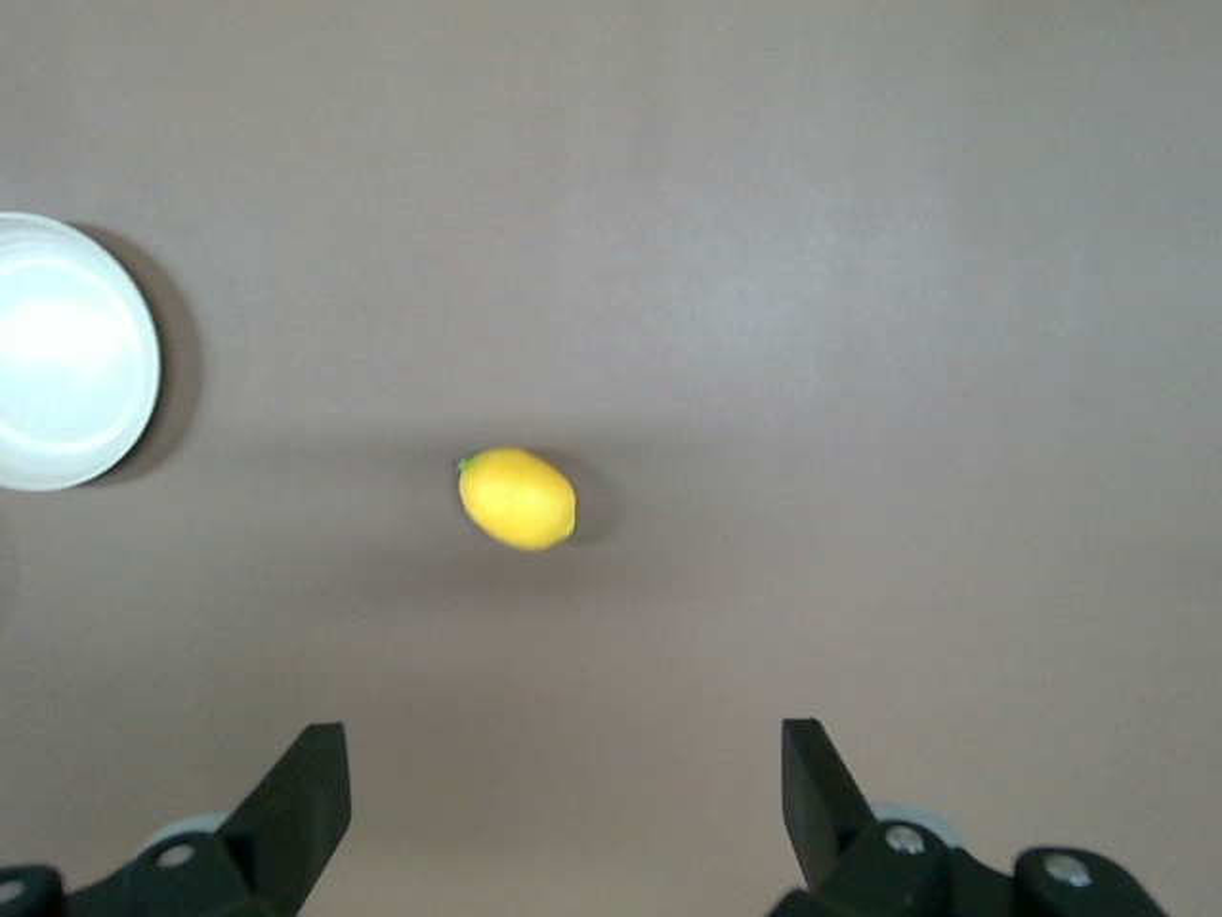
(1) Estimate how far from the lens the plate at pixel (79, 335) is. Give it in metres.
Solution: About 0.540m
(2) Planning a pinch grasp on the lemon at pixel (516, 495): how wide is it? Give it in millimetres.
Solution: About 79mm
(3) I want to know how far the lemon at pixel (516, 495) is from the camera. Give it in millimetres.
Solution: About 504mm
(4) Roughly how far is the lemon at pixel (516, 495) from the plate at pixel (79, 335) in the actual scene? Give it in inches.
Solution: About 13.8in
